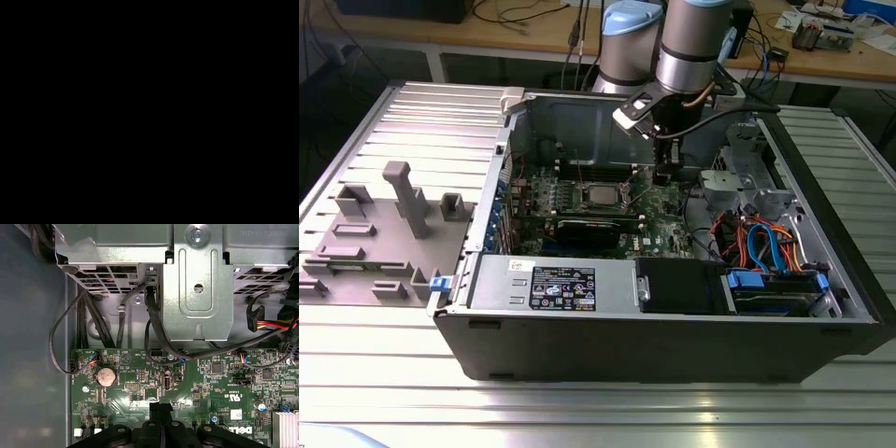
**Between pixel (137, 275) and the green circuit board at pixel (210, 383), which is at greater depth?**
green circuit board at pixel (210, 383)

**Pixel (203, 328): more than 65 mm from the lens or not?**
yes

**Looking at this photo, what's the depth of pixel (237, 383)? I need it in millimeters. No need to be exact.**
204

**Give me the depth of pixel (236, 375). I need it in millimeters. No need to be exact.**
208

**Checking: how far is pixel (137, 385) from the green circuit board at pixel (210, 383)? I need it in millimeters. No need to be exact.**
82

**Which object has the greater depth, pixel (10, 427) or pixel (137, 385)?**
pixel (137, 385)

